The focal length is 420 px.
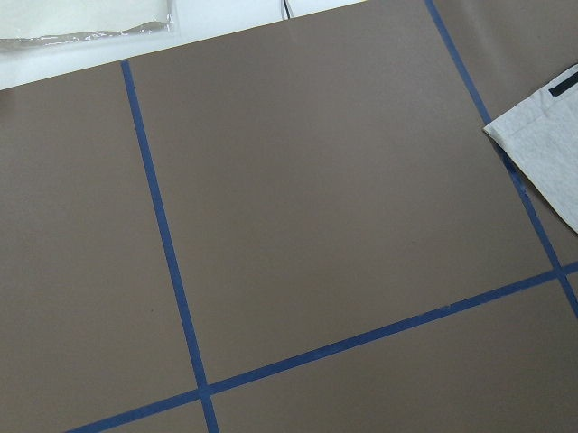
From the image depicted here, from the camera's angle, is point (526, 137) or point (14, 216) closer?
point (14, 216)

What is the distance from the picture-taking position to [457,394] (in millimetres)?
421

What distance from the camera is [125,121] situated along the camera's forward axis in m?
0.492

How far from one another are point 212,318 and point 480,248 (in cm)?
29.9

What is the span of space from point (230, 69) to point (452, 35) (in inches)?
11.23

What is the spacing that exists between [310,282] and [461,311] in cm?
16.3

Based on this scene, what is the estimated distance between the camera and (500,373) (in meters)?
0.427

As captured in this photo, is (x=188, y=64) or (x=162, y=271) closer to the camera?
(x=162, y=271)

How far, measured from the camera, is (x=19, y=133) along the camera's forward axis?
0.484 m

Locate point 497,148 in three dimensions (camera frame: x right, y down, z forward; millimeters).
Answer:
(245, -84, 495)

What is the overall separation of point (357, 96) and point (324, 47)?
79 millimetres

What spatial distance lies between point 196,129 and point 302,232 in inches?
6.87

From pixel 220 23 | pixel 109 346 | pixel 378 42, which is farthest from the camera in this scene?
pixel 220 23

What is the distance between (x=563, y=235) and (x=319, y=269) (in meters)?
0.277

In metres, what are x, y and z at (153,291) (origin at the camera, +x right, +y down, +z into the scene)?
(-0.142, 0.076, 0.440)

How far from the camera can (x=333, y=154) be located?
1.599 ft

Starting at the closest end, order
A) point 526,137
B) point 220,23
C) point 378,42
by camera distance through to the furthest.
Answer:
point 526,137 < point 378,42 < point 220,23

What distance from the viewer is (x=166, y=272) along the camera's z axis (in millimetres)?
446

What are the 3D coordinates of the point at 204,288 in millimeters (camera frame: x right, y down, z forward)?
(-89, 73, 443)

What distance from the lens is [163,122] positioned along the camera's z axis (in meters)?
0.493

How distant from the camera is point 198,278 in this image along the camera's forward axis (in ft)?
1.460

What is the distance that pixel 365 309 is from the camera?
0.441m

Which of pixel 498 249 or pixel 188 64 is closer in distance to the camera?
pixel 498 249
